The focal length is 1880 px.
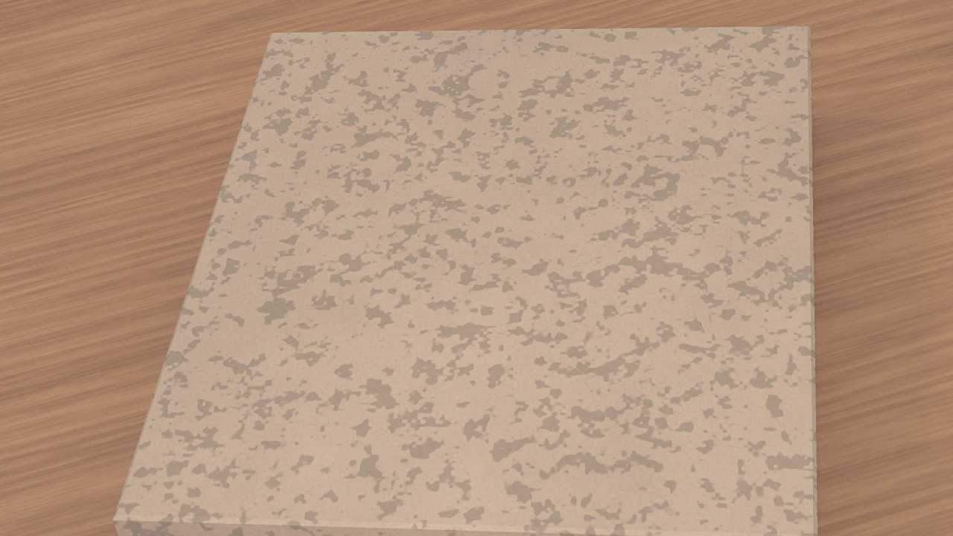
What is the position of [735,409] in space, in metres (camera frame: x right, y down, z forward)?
(0.053, 0.029, 0.387)

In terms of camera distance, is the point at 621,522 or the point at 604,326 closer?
the point at 621,522

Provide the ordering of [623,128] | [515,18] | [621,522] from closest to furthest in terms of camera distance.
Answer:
1. [621,522]
2. [623,128]
3. [515,18]

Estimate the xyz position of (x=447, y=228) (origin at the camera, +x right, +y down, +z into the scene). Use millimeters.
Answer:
(-7, -9, 437)

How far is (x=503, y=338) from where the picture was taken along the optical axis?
40.9 centimetres

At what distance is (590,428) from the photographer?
388mm

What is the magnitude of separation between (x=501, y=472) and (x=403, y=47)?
14.8 cm

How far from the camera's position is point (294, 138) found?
18.37 inches

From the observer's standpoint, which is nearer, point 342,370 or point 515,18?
point 342,370

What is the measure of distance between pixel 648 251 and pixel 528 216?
0.03m

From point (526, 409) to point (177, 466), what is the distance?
7.4 cm

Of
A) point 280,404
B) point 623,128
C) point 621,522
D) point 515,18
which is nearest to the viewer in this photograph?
point 621,522

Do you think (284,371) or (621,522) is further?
(284,371)

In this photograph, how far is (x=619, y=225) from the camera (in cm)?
43.1

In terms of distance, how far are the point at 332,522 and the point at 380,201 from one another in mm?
96

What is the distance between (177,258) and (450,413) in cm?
11.9

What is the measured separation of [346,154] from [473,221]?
42 millimetres

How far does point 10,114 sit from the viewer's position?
1.760 ft

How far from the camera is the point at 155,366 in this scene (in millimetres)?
456

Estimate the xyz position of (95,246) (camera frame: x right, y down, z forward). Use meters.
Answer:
(-0.099, -0.006, 0.491)

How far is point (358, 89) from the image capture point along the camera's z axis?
47.8 cm

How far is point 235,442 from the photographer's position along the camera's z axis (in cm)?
39.5

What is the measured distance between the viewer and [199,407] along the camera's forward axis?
0.40 metres
